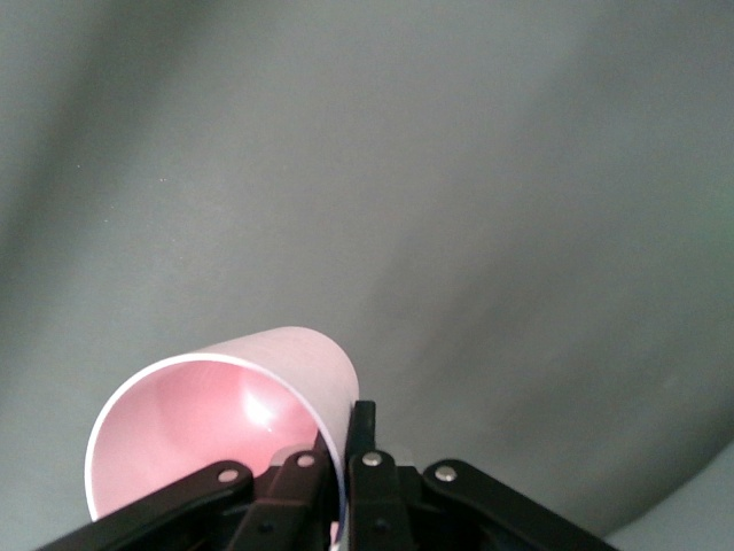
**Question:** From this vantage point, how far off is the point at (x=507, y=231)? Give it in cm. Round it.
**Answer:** Approx. 59cm.

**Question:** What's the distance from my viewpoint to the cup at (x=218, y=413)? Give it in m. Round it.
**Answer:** Approx. 0.20m.

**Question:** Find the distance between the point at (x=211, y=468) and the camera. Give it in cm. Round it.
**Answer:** Approx. 11cm.

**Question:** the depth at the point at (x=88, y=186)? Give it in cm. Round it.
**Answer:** Approx. 58cm.

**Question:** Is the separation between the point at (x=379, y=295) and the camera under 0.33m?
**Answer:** No.

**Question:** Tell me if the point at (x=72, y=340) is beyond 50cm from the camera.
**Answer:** Yes.

